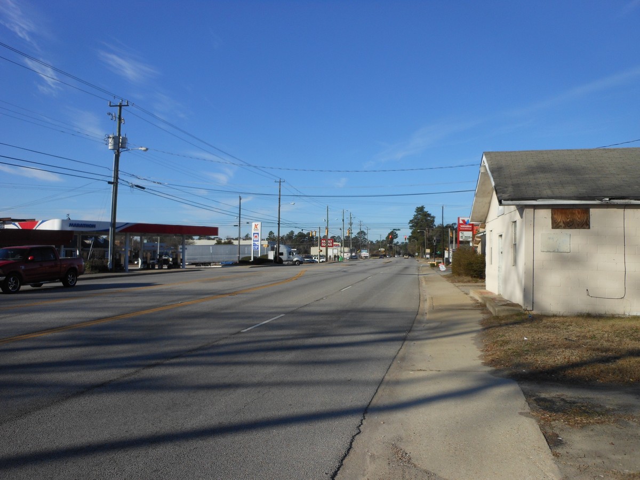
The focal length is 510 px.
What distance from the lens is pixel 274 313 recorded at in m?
14.8

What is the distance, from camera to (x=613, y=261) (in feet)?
43.4

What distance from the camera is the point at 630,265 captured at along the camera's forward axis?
1316 cm

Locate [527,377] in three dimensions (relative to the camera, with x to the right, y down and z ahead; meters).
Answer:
(3.13, 2.07, 7.76)

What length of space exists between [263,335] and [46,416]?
5.81m

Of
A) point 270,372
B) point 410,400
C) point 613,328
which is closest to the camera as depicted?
point 410,400

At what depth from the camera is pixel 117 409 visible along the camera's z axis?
599 cm

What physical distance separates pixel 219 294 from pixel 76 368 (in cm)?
1181

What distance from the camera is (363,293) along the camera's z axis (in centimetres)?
2264

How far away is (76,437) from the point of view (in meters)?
5.14

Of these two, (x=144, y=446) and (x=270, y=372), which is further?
(x=270, y=372)

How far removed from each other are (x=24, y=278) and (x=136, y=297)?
5.91m

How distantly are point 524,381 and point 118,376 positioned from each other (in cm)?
594

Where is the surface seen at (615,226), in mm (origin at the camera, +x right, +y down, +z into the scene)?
(7615, -336, 13234)

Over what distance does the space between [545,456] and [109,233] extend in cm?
4380

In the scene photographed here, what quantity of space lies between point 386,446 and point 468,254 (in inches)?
1138

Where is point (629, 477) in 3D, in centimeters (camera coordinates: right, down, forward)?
(262, 200, 434)

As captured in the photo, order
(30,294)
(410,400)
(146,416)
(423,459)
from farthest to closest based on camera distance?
(30,294), (410,400), (146,416), (423,459)

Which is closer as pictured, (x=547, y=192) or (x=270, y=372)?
(x=270, y=372)

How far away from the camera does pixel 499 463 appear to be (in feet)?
15.5

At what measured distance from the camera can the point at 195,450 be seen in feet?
15.9

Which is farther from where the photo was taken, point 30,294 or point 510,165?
point 30,294

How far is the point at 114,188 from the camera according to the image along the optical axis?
3788 cm
